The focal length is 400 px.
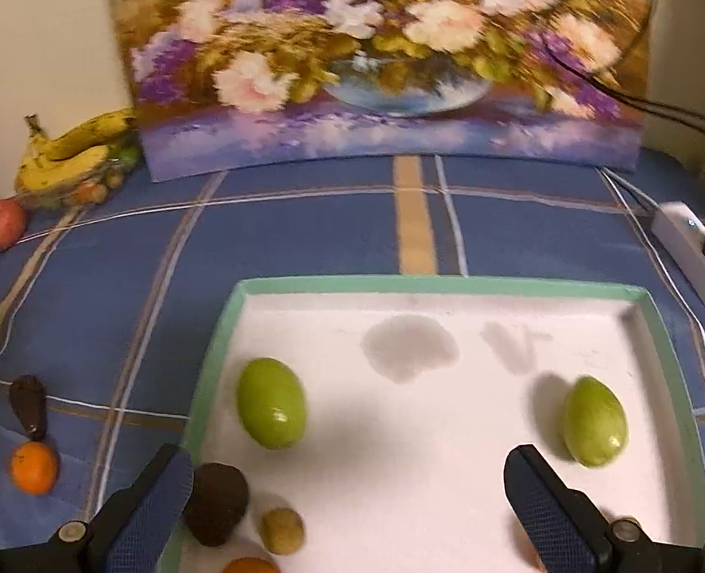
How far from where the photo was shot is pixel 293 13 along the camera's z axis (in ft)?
1.081

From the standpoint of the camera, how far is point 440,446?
0.205 meters

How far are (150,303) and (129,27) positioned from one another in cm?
32.7

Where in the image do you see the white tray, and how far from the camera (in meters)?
[437, 283], 0.254 meters

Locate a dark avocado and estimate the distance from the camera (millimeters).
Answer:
(216, 502), 166 millimeters

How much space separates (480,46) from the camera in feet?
1.101

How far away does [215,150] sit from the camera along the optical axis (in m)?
0.422

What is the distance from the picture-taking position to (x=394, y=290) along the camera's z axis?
0.855 ft

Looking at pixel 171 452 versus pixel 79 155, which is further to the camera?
pixel 79 155

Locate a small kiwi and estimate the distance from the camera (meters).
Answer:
(281,531), 0.160 meters

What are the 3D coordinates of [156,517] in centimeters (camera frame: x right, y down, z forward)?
(-4.7, 5.3, 7.3)

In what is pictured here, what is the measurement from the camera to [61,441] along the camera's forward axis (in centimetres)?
22.0

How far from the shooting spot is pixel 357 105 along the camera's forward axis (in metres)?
0.386

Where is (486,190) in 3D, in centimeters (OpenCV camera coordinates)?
(12.7, -9.5, 35.9)

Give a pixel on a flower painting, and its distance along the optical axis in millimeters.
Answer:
(380, 28), 337 millimeters

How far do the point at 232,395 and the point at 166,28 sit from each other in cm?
39.1

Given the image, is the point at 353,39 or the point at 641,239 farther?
the point at 353,39

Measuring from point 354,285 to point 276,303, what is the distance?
5.7 centimetres

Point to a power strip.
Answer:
[700, 255]

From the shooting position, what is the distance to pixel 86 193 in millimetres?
434

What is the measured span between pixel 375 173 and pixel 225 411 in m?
0.273
